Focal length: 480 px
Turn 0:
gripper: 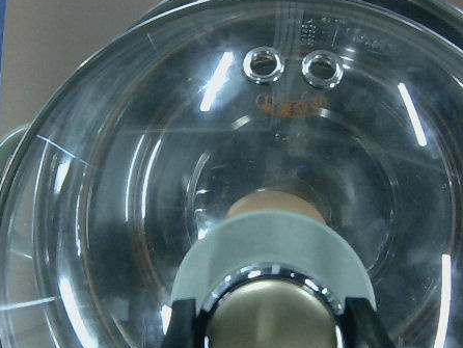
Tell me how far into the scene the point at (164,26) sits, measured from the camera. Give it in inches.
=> ~8.0 inches
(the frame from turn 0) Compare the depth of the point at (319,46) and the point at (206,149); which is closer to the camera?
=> the point at (319,46)
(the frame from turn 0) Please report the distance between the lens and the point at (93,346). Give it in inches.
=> ~9.0 inches
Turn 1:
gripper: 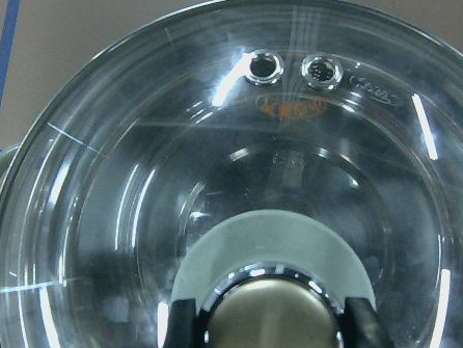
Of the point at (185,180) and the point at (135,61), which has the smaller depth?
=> the point at (135,61)
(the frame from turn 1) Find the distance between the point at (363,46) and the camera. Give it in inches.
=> ~8.0 inches
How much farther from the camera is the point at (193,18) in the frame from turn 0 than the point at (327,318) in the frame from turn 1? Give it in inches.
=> 2.3 inches
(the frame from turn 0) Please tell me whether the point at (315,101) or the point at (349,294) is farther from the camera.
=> the point at (315,101)
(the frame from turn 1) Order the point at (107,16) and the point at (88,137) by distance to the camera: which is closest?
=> the point at (88,137)
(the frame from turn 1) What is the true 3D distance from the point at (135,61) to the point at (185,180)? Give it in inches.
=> ~3.8 inches
